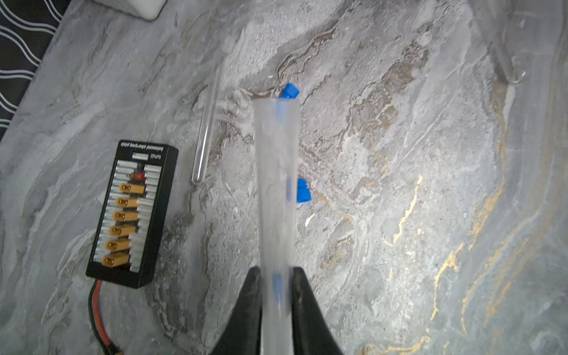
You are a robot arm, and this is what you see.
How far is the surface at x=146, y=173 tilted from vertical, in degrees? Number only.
85
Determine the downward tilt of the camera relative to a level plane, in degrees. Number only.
78
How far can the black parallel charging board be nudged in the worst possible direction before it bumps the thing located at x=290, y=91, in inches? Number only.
5.2
